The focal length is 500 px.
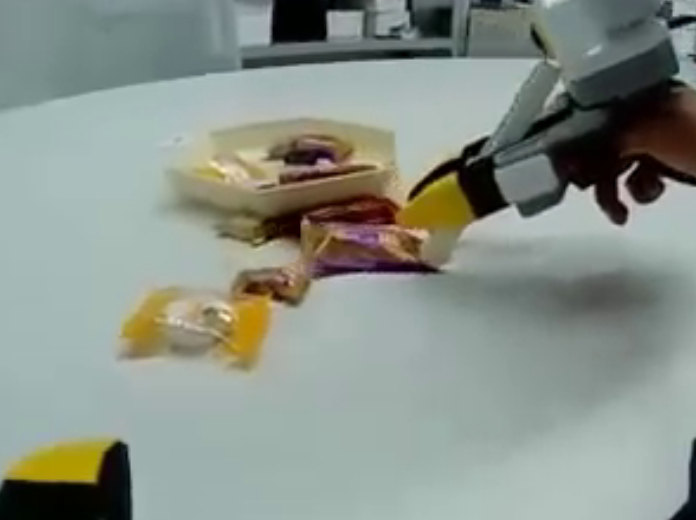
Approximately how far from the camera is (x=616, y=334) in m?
0.240

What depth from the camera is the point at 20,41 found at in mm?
1939

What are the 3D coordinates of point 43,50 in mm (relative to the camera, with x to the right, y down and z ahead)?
(-1584, -1013, 2038)

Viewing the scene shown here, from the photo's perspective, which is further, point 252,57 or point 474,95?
point 252,57

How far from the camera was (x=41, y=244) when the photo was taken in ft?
1.130

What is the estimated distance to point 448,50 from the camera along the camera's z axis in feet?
8.383

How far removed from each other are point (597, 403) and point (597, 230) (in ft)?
0.631

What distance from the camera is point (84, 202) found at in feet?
1.374

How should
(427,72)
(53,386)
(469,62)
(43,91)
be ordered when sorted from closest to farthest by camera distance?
(53,386) < (427,72) < (469,62) < (43,91)

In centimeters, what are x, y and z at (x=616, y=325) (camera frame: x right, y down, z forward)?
(14.8, 3.8, 24.8)

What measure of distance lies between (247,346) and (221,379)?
0.022m

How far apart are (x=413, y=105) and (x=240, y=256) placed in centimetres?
51.9

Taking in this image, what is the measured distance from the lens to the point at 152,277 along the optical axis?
0.997ft

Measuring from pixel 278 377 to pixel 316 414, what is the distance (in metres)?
0.031

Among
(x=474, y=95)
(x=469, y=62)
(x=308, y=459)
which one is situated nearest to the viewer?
(x=308, y=459)

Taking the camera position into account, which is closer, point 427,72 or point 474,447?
point 474,447

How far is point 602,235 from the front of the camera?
34.5 cm

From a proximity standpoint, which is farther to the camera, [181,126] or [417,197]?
[181,126]

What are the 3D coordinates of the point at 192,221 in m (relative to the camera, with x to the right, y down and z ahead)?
(-0.121, -0.029, 0.377)

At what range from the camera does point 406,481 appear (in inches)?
6.84

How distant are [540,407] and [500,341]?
4.9cm

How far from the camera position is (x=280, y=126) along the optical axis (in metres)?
0.514

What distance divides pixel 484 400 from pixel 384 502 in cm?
6.8
